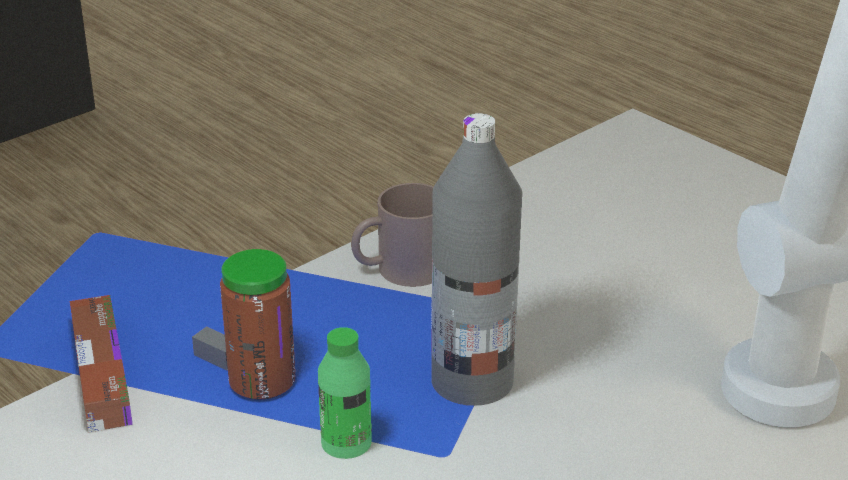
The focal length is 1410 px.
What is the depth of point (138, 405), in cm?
146.9
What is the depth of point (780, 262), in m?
1.340
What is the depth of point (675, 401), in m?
1.477
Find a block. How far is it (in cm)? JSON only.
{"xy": [210, 347], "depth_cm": 151.6}
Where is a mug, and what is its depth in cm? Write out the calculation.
Location: (401, 235)
Edge pixels: (391, 282), (393, 186)
Size in pixels = sqrt((393 - 391)^2 + (282 - 186)^2) = 96 px
True size: about 11.3 cm
Distance = focal length * true size / size in pixels = 1410 * 11.3 / 96 = 166.0 cm
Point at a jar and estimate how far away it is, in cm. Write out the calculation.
Location: (258, 324)
Edge pixels: (251, 249), (265, 398)
Size in pixels = sqrt((265 - 251)^2 + (398 - 249)^2) = 150 px
True size: about 15.8 cm
Distance = focal length * true size / size in pixels = 1410 * 15.8 / 150 = 148.5 cm
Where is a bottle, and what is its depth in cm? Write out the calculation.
Location: (344, 396)
Edge pixels: (319, 394), (370, 391)
Size in pixels = sqrt((370 - 319)^2 + (394 - 391)^2) = 51 px
True size: about 4.9 cm
Distance = focal length * true size / size in pixels = 1410 * 4.9 / 51 = 135.5 cm
